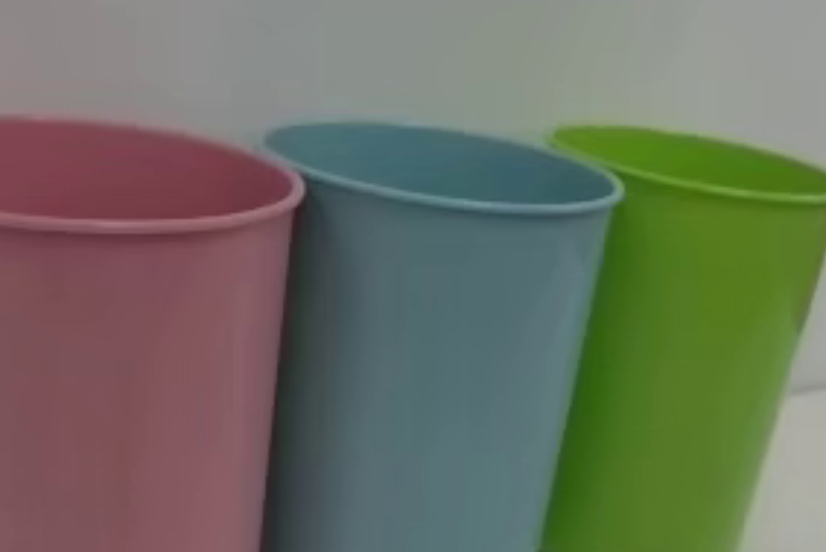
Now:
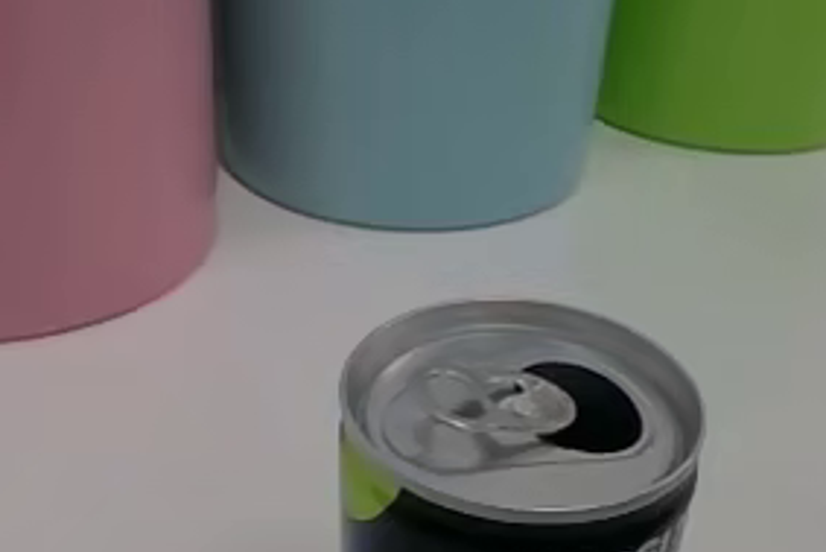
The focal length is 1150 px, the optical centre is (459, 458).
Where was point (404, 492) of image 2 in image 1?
out of view
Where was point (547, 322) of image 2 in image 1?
out of view
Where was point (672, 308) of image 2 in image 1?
out of view
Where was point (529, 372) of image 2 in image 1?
out of view
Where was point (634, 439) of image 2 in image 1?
out of view
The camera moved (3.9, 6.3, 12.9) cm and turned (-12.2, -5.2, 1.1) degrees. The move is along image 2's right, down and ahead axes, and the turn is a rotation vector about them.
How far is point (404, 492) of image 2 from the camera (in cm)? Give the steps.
Same point in image 1: out of view, so can't triangulate
Depth ≈ 15.2 cm
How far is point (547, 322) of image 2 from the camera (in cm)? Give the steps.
Same point in image 1: out of view, so can't triangulate
Depth ≈ 18.2 cm
